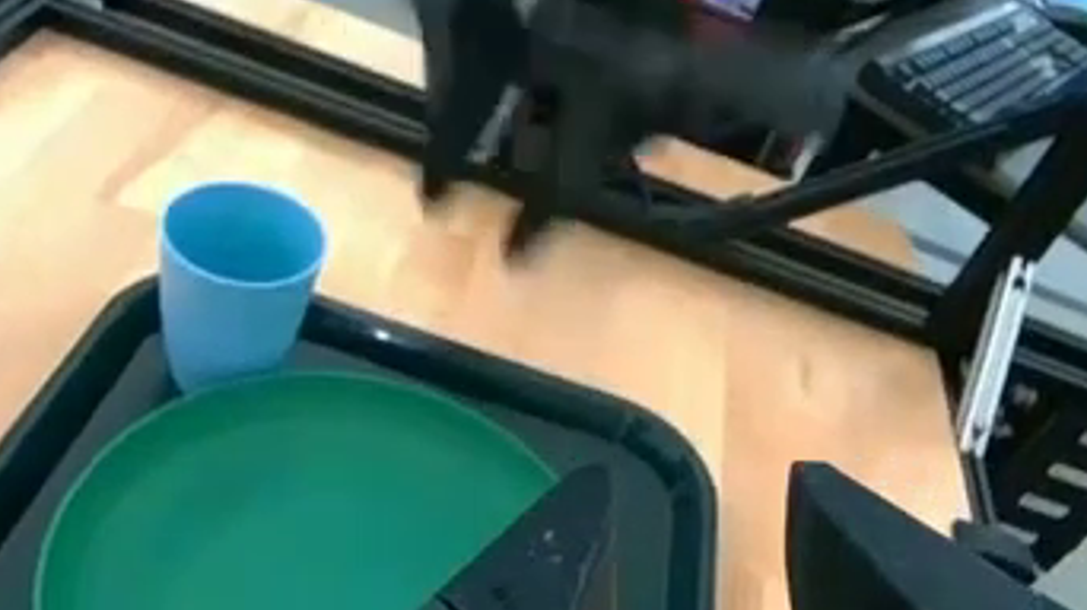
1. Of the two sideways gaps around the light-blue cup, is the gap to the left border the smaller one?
yes
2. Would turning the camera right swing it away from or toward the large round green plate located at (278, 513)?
away from
